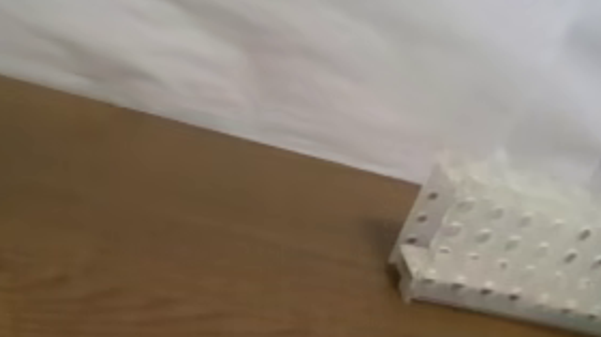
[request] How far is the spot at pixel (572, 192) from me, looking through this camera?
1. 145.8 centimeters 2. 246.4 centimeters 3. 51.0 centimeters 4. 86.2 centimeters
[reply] 3
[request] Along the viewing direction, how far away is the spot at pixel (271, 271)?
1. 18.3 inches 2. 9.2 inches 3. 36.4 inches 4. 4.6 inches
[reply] 1
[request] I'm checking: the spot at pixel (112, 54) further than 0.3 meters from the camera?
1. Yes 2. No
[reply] 1
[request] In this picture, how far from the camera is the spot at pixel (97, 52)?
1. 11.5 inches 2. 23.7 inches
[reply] 2
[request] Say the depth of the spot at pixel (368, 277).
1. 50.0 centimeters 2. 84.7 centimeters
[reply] 1
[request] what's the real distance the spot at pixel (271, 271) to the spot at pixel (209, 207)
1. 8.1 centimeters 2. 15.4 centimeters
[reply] 1
